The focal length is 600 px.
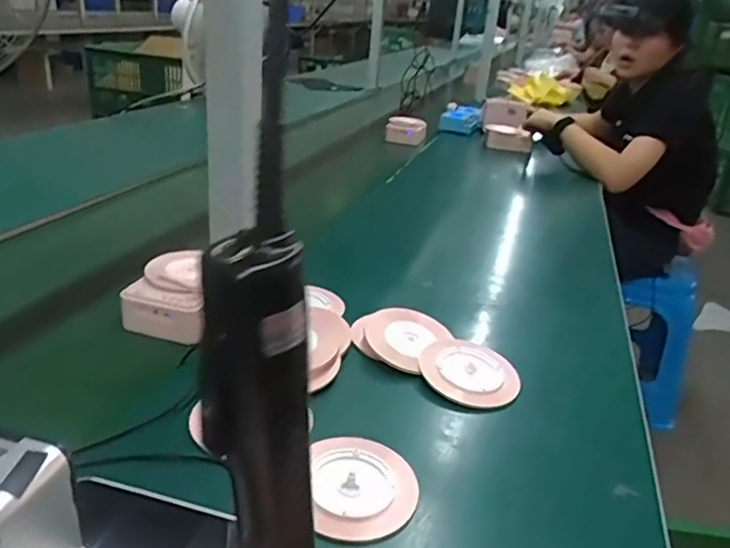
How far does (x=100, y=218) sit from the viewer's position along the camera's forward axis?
0.95 m

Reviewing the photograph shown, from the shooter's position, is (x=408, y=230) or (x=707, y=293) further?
(x=707, y=293)

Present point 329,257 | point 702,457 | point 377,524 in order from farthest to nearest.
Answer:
point 702,457 → point 329,257 → point 377,524

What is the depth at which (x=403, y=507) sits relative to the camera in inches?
17.40

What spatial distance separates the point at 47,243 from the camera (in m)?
0.93

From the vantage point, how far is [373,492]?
0.46 metres

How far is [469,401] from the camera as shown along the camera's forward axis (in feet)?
1.86

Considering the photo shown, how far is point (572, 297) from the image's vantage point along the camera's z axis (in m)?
0.77

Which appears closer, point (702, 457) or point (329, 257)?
point (329, 257)

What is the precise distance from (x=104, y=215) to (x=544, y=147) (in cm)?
97.8

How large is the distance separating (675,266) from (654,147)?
352 mm

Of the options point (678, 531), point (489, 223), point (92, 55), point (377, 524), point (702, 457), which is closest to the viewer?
point (377, 524)

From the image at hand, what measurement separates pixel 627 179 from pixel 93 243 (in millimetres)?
1232

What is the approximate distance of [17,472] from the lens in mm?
265

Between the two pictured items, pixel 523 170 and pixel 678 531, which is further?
pixel 523 170

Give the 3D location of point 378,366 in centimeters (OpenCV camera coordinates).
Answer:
(1.4, 9.4, 61.6)

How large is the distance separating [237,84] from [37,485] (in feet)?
1.22

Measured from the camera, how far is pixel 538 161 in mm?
1440

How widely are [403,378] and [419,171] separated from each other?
824mm

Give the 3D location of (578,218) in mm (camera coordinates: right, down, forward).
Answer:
(470, -123, 1328)

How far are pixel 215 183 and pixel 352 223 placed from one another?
0.86 meters

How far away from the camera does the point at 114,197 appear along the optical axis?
95.3cm

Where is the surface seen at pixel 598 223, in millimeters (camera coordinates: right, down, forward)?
(506, -109, 1307)
